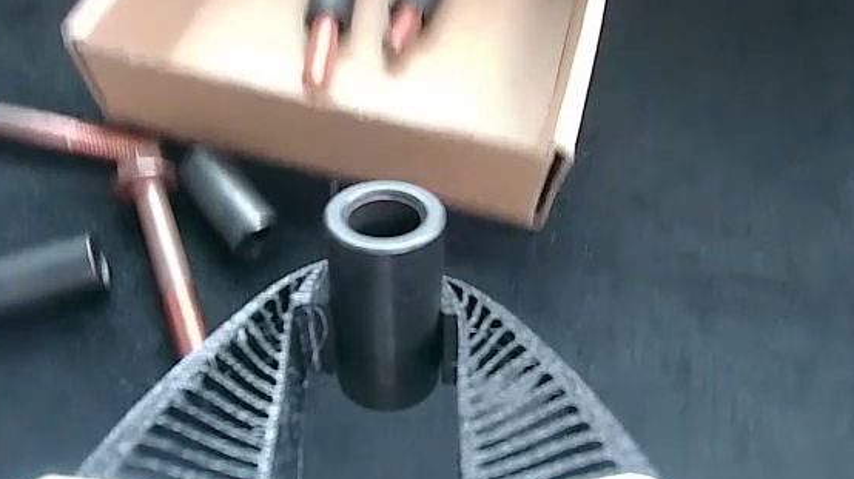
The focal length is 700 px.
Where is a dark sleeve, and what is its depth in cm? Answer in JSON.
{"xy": [384, 268], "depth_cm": 10.6}
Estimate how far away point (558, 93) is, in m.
0.231
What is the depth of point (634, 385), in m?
0.198
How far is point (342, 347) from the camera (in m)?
0.119
